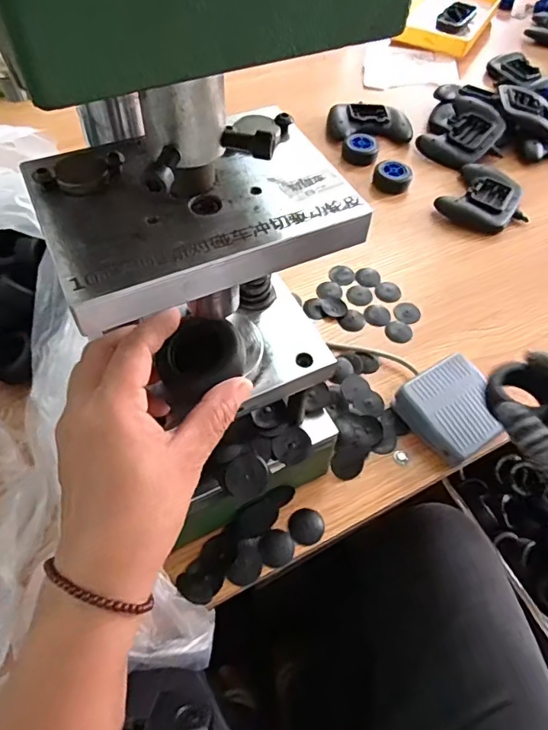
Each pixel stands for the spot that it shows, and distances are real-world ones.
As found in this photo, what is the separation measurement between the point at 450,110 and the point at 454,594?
70.7cm

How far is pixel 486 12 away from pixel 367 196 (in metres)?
0.663

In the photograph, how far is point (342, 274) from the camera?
24.35 inches

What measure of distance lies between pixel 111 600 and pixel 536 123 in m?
0.901

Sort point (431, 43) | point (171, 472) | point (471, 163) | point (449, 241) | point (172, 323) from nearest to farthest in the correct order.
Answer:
point (171, 472) → point (172, 323) → point (449, 241) → point (471, 163) → point (431, 43)

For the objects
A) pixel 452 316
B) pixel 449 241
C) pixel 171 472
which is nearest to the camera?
pixel 171 472

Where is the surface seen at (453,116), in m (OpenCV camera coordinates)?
(0.289, -0.398, 0.802)

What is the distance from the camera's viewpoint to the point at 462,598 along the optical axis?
0.533 metres

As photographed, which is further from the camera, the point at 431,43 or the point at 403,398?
the point at 431,43

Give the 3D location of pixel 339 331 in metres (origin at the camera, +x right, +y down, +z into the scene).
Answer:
(0.073, -0.039, 0.574)

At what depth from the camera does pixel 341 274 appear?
0.618 m

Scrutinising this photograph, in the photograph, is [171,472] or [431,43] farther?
[431,43]

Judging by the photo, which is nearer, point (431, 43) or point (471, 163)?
point (471, 163)

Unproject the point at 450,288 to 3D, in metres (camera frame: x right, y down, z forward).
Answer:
(0.219, -0.095, 0.633)

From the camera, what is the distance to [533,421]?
0.360 meters

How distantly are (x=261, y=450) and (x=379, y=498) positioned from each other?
5.12 inches

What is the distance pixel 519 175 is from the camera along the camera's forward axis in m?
0.786

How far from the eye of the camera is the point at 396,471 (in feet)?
1.563

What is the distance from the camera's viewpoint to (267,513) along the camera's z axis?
1.436ft

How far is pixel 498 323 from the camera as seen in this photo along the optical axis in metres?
0.617

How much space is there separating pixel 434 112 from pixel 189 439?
2.585ft

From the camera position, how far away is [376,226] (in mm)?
682

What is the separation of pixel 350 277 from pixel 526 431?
1.021ft
